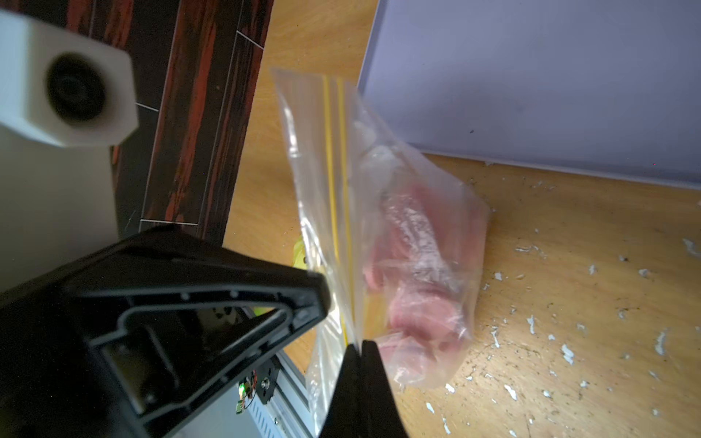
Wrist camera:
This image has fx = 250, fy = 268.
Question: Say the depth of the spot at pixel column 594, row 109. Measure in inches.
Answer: 6.7 inches

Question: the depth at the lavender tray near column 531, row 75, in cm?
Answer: 19.8 centimetres

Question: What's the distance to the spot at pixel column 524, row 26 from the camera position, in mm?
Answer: 206 millimetres

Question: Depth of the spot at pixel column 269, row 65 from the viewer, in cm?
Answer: 53.7 centimetres

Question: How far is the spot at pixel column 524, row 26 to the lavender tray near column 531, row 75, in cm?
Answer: 4.3 centimetres

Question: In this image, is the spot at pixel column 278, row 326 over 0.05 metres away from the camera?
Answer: yes

